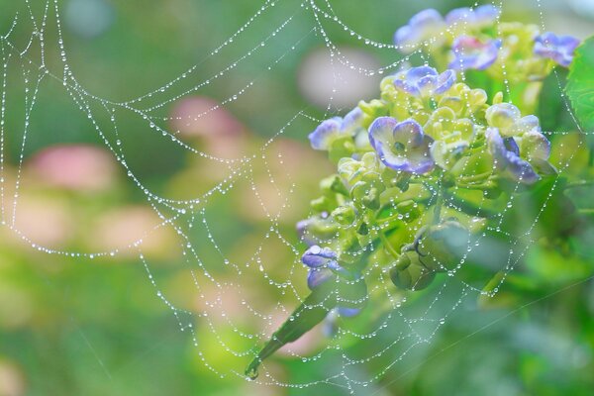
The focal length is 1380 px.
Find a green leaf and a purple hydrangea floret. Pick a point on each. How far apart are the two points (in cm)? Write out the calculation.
Green leaf: at (312, 315), depth ≈ 50.1 cm
Purple hydrangea floret: at (401, 145), depth ≈ 47.9 cm
Offset in the image plane ≈ 6.8 cm
Depth offset = 50.1 - 47.9 = 2.2 cm
Total distance = sqrt(offset in the image plane^2 + depth offset^2) = sqrt(6.8^2 + 2.2^2) = 7.1 cm
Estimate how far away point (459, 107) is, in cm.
49.5
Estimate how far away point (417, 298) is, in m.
0.609
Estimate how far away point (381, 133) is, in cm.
48.3
